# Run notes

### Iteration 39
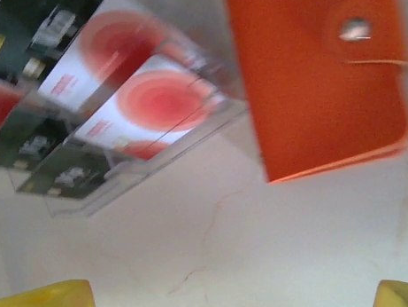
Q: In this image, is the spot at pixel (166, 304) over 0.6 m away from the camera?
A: no
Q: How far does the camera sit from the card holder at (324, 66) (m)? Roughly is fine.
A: 0.15

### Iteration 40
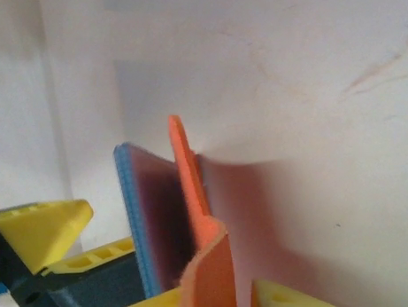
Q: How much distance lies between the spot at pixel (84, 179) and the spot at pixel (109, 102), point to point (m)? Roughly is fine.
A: 0.23
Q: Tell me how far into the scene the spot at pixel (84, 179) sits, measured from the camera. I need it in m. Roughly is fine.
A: 0.50
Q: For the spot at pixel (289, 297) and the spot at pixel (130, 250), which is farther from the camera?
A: spot at pixel (130, 250)
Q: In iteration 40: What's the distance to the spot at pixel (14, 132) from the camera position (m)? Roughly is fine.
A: 0.66

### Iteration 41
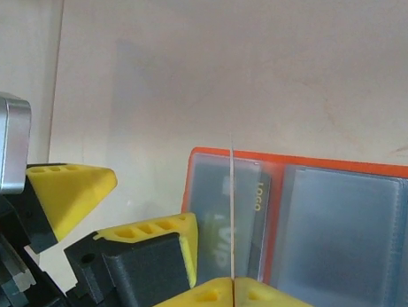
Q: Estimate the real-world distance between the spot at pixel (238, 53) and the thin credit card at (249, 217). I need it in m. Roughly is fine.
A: 0.11
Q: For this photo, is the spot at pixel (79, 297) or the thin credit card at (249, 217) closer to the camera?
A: spot at pixel (79, 297)
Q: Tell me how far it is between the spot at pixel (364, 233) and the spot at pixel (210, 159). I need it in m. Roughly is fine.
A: 0.09
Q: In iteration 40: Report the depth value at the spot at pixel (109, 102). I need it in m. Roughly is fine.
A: 0.30

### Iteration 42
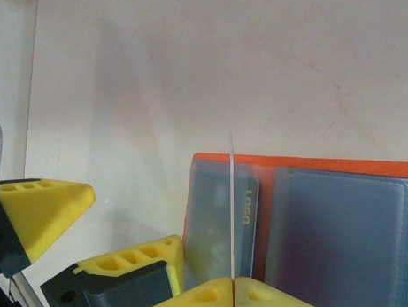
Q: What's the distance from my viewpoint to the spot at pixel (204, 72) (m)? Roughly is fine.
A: 0.21
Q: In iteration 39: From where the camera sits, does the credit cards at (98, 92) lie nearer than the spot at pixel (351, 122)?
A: no

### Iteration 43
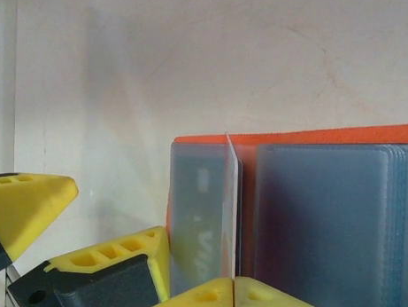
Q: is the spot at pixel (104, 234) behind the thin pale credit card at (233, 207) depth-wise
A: yes
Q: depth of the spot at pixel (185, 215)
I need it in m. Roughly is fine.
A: 0.16
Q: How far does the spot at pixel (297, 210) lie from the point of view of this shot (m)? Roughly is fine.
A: 0.10
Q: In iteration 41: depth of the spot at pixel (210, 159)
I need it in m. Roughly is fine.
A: 0.20
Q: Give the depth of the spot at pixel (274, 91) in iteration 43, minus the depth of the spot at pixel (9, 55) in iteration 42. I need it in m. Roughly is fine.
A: -0.50
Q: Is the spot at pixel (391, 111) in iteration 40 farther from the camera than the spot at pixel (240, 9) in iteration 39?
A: no
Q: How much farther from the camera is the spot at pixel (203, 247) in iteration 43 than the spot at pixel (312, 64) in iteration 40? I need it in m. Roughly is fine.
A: 0.05
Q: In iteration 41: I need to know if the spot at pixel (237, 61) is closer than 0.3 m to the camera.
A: yes
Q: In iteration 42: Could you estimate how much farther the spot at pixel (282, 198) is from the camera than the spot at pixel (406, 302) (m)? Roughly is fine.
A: 0.04
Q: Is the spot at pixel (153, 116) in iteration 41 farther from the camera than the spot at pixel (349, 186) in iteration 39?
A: yes
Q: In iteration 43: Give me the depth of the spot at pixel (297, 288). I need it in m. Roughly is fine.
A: 0.10
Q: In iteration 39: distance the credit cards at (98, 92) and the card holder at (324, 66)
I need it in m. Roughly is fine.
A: 0.12
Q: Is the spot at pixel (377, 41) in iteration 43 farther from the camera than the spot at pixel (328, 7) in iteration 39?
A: no
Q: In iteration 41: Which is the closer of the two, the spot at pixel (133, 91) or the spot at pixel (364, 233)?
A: spot at pixel (364, 233)
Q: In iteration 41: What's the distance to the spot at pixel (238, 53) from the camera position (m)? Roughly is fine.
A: 0.23
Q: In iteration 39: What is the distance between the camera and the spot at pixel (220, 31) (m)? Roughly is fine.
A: 0.21
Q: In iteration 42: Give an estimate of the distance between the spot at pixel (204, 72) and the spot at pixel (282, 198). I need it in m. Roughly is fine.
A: 0.10
